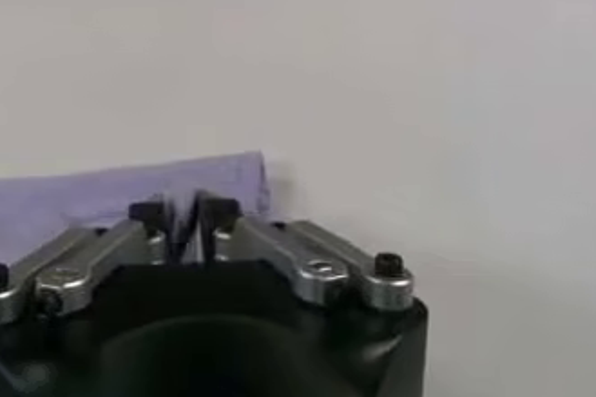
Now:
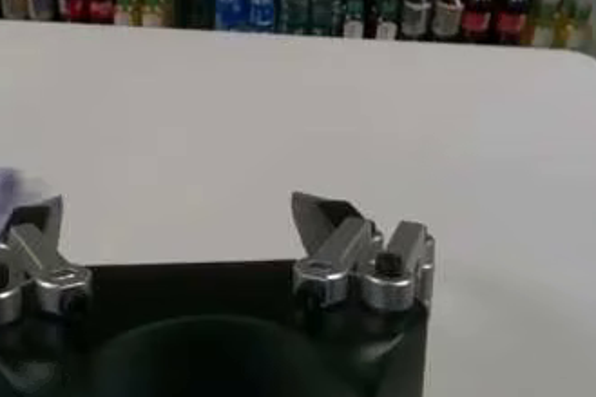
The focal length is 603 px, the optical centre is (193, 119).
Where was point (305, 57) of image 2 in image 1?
[284, 0]
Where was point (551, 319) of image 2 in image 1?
[565, 276]
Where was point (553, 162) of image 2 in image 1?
[558, 100]
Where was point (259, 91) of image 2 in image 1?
[235, 39]
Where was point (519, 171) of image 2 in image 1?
[521, 112]
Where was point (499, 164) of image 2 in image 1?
[499, 105]
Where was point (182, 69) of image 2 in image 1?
[150, 20]
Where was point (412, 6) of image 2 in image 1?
out of view
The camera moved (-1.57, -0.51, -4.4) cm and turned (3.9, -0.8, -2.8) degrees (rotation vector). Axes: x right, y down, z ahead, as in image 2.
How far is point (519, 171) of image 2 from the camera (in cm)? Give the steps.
Same point in image 1: (521, 112)
Lens distortion: small
Without the rotation = (521, 112) rotated by (-3.9, 0.8, 2.8) degrees = (532, 170)
Shift in x = 532 - 519 = 13 px
Pixels from centre = 532 - 193 = 339 px
Depth = (focal length * move right - pixels from centre * move ahead) / shift = (603 * (-1.57) - 339 * (-4.4)) / 13 = (-946.71 - (-1491.6)) / 13 = 544.89 / 13 = 41.9 cm
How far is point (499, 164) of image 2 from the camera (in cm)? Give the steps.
Same point in image 1: (499, 105)
Lens distortion: small
Without the rotation = (499, 105) rotated by (-3.9, 0.8, 2.8) degrees = (509, 161)
Shift in x = 509 - 499 = 10 px
Pixels from centre = 509 - 193 = 316 px
Depth = (focal length * move right - pixels from centre * move ahead) / shift = (603 * (-1.57) - 316 * (-4.4)) / 10 = (-946.71 - (-1390.4)) / 10 = 443.69 / 10 = 44.4 cm
